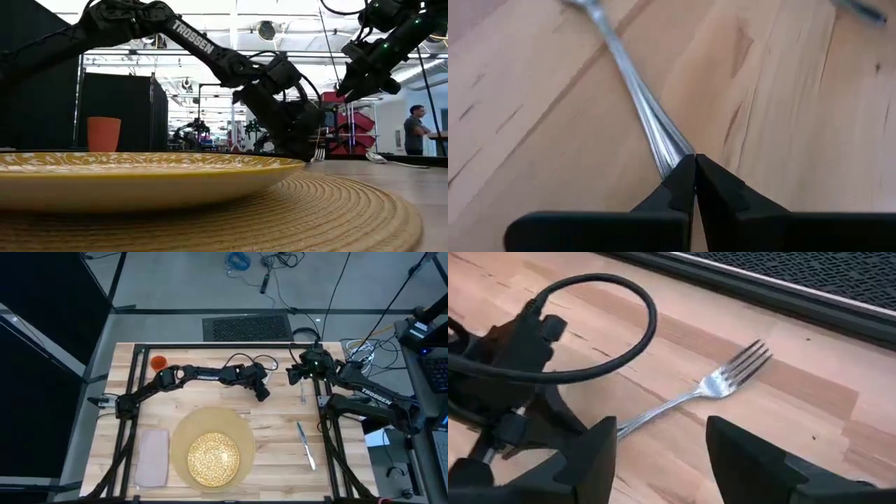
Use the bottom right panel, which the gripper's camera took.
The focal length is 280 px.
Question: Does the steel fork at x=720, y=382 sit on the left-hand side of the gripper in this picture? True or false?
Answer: false

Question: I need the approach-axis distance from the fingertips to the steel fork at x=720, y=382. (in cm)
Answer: roughly 15.8 cm

